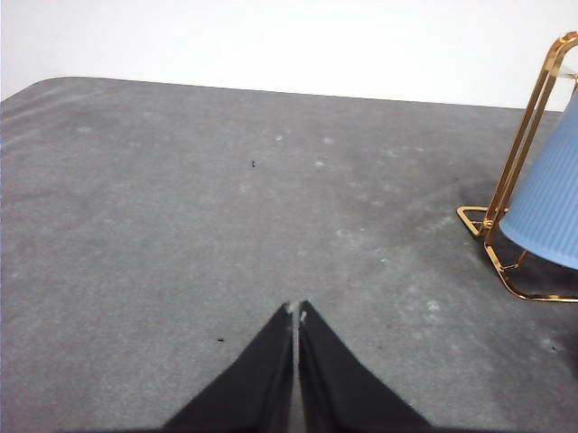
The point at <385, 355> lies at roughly 26.0 cm from the camera.
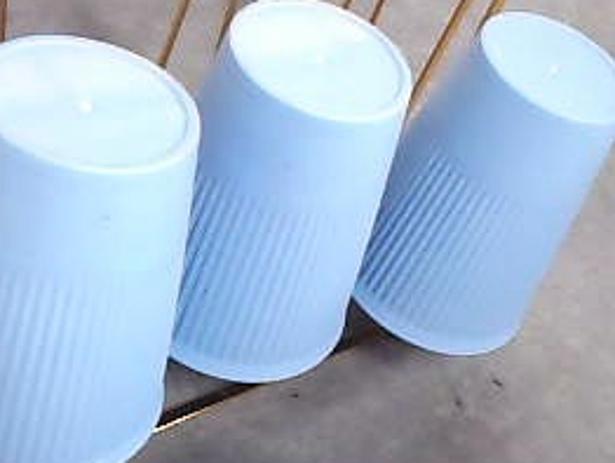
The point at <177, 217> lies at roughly 28.7 cm from the camera.
